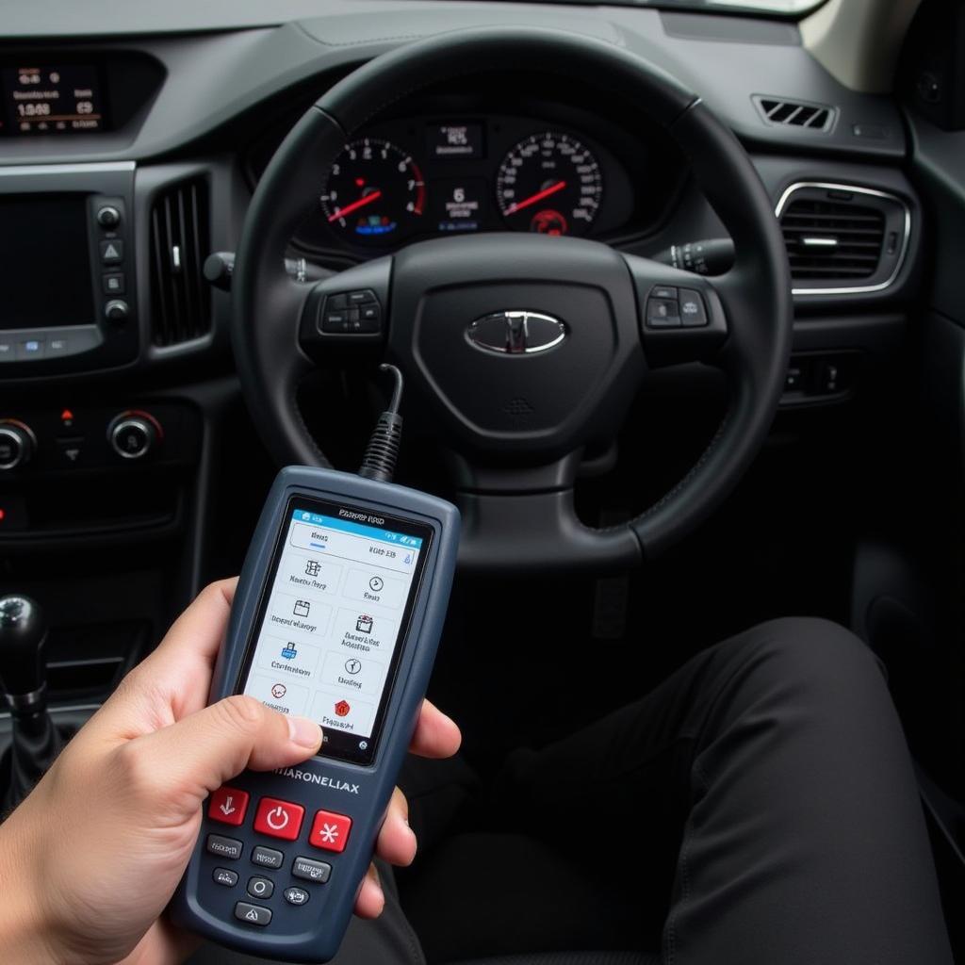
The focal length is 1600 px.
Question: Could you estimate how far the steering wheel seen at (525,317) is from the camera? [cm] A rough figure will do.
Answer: 101 centimeters

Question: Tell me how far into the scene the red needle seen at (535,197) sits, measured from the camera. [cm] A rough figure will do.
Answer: 123 centimeters

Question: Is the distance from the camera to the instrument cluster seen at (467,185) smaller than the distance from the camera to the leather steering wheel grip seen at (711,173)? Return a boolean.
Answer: false

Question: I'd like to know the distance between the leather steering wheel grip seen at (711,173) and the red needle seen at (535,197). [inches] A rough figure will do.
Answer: 10 inches

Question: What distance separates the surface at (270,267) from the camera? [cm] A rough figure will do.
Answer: 99 centimeters

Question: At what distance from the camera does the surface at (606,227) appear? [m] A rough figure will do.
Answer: 1.25 meters

